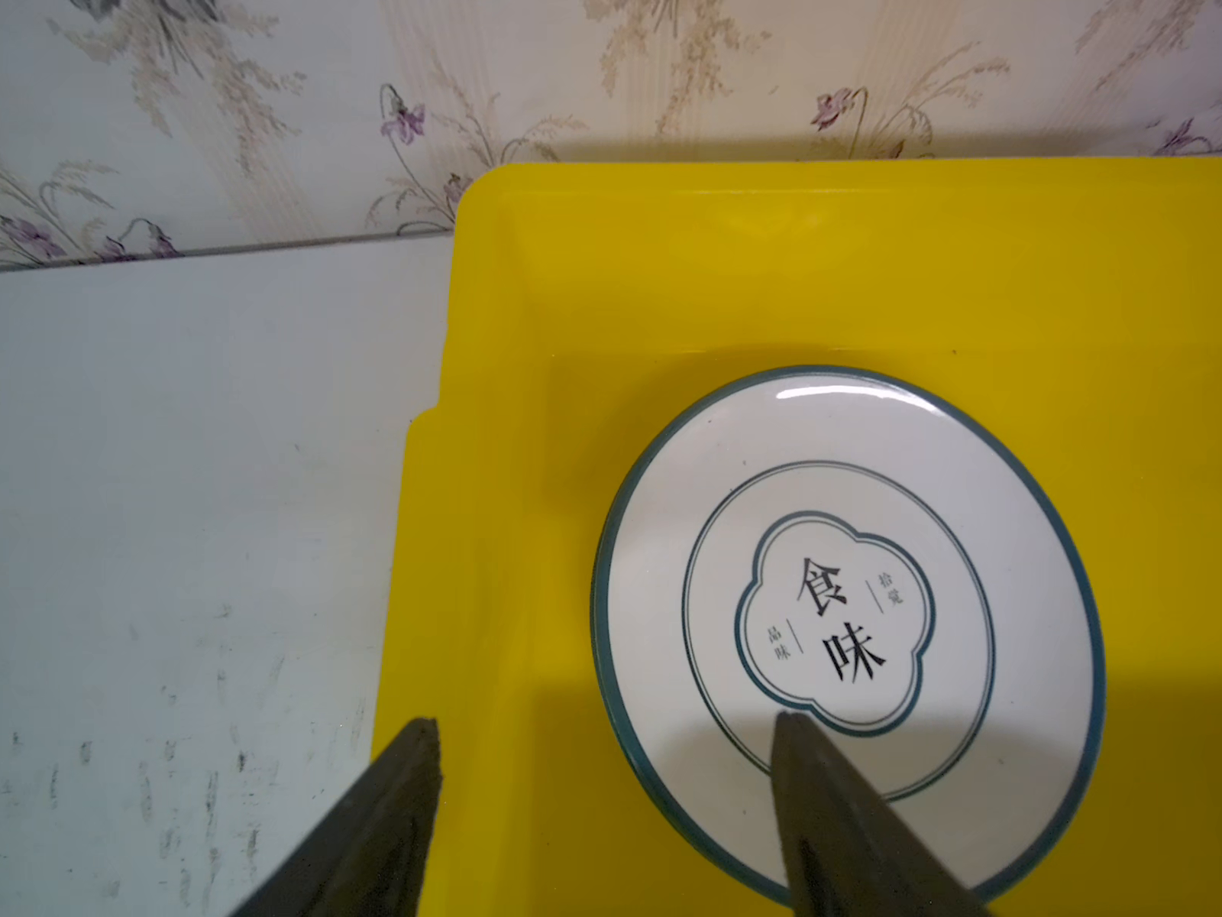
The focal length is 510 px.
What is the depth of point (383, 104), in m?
0.244
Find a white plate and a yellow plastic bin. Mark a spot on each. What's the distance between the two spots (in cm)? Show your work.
White plate: at (836, 565), depth ~ 20.4 cm
Yellow plastic bin: at (1121, 303), depth ~ 21.4 cm
Difference across the image ~ 15.9 cm
Depth difference = 21.4 - 20.4 = 1.0 cm
Total distance = sqrt(difference across the image**2 + depth difference**2) = sqrt(15.9**2 + 1.0**2) = 15.9 cm
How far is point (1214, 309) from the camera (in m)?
0.215
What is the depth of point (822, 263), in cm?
19.1
